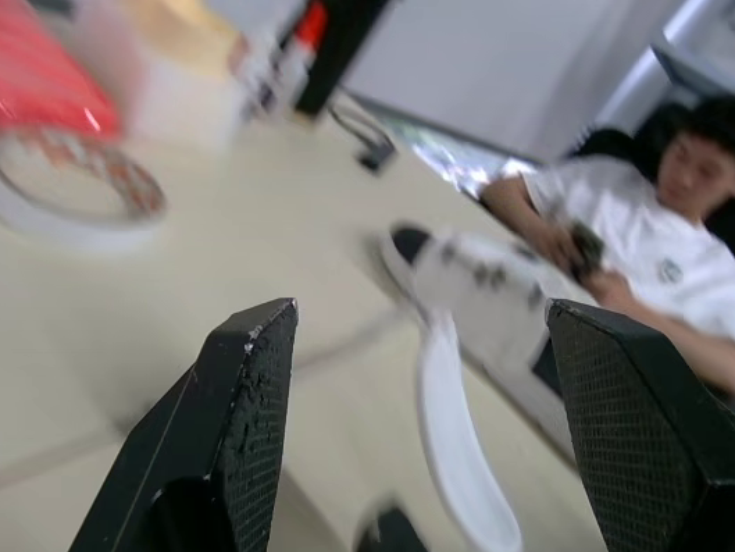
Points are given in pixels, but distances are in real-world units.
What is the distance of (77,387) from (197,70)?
0.24 metres

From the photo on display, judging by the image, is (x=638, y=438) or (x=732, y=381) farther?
(x=732, y=381)

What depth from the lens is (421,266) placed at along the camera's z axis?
0.39 meters

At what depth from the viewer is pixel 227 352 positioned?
0.07m

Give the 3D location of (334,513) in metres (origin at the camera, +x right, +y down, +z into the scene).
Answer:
(-0.013, 0.092, 0.210)

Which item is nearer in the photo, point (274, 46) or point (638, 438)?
point (638, 438)

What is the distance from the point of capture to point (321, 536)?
7.85 inches

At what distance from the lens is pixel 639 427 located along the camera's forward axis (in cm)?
6.9

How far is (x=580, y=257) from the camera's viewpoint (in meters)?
1.01

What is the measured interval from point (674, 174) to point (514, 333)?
949 millimetres

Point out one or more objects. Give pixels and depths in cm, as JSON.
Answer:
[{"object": "seated person", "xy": [652, 241], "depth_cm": 112.3}]

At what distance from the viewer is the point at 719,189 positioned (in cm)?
106.5

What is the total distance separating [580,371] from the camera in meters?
0.09

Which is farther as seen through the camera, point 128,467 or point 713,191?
point 713,191

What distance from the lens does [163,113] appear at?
1.168ft

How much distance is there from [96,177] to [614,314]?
0.29 meters

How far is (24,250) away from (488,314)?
10.40 inches

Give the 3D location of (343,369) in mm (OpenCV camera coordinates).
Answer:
(-13, 49, 290)
